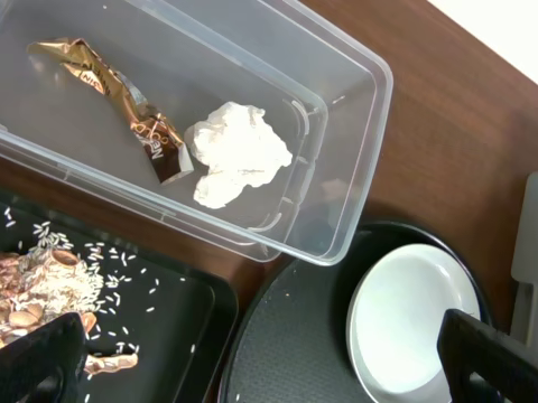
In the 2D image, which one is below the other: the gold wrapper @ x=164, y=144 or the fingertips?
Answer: the fingertips
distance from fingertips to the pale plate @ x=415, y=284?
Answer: ~15.0 inches
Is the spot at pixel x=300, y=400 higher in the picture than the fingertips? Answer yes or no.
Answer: no
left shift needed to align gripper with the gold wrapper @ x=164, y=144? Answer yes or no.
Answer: yes
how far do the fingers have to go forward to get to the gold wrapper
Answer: ~8.9 inches
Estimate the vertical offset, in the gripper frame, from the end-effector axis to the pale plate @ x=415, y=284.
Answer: down by 8.0 inches
